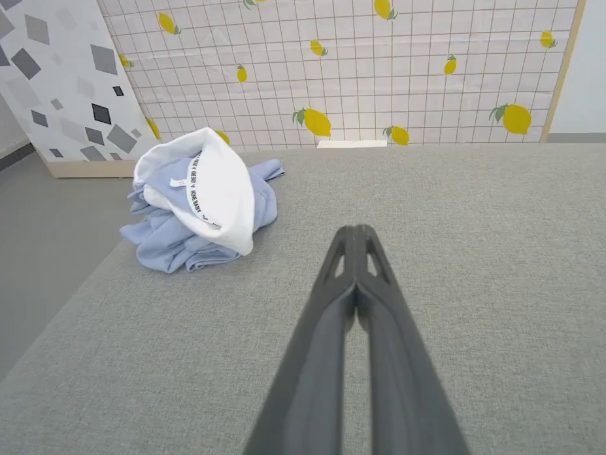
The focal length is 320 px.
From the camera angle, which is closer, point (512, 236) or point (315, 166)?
point (512, 236)

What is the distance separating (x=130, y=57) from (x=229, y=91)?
305 mm

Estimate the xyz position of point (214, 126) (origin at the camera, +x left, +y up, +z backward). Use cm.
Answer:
(28.4, 32.9, -106.2)

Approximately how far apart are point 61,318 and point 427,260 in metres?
0.345

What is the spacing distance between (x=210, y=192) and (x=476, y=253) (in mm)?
237

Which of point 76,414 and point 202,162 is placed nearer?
point 76,414

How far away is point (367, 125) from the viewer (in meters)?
0.946

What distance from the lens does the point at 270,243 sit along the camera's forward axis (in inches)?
12.82

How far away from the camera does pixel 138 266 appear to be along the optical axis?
0.349 meters

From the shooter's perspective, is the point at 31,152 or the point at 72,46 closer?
the point at 72,46

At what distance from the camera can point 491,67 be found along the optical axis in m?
0.763

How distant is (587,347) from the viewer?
19.2 centimetres

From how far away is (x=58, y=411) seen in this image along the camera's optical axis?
247mm

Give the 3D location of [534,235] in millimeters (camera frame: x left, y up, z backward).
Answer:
(-212, -8, -268)

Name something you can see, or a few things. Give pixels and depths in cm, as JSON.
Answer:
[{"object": "garment", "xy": [199, 198], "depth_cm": 28.3}]

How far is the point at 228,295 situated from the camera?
0.288 meters

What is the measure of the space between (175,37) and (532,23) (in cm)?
93.8

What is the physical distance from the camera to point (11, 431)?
24.7cm
